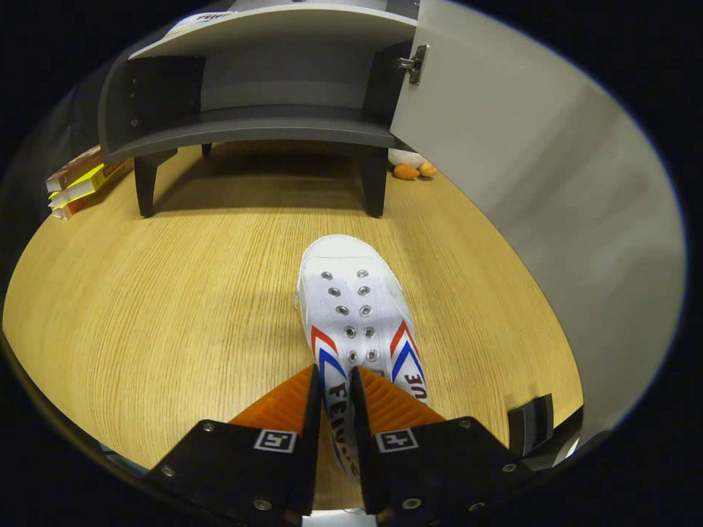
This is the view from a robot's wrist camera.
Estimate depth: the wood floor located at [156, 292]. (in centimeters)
17 cm.
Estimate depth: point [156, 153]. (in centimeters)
19 cm.
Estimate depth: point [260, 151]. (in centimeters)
41 cm.
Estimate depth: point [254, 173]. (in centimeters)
33 cm.
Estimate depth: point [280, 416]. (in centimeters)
8 cm.
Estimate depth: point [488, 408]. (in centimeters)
16 cm.
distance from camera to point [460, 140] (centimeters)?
12 cm.
